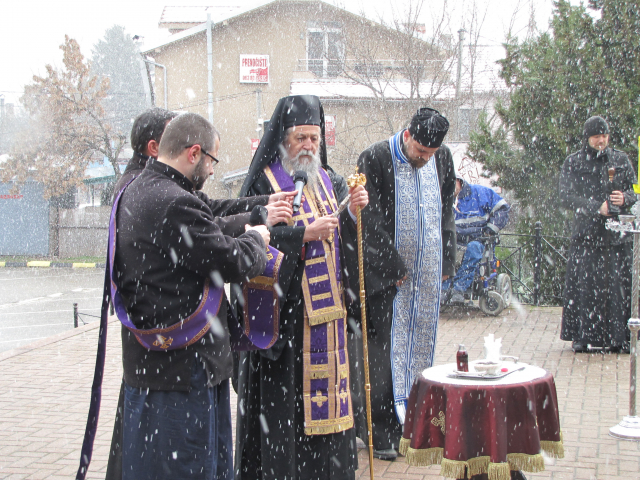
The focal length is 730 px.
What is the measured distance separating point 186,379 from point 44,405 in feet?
12.9

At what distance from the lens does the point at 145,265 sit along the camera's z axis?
2787mm

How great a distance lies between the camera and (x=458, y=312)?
10523 millimetres

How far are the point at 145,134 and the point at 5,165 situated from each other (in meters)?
25.7

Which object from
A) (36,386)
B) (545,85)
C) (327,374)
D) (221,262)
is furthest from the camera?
(545,85)

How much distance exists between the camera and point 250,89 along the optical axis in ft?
86.7

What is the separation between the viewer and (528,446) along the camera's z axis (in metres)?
3.53

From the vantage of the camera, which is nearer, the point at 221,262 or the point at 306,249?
the point at 221,262

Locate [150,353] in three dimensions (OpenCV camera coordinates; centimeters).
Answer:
(-66, 44, 286)

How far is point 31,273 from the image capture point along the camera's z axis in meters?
21.9

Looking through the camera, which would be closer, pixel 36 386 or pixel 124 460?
pixel 124 460

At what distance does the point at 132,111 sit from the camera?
52.8m

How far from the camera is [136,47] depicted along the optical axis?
2532 inches

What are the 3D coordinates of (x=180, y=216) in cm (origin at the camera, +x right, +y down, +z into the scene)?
(-52, -9, 274)

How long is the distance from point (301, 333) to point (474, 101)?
1662 cm

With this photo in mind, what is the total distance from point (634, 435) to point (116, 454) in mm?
3389

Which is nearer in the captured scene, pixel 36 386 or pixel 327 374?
pixel 327 374

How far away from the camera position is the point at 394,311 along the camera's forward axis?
4809 millimetres

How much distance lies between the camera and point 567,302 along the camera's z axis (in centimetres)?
755

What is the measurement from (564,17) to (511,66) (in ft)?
3.59

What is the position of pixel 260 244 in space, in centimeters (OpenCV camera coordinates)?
(-25, 2, 302)

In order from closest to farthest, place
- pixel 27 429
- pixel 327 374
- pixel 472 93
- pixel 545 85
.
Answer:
pixel 327 374
pixel 27 429
pixel 545 85
pixel 472 93

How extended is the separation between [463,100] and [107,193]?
664 inches
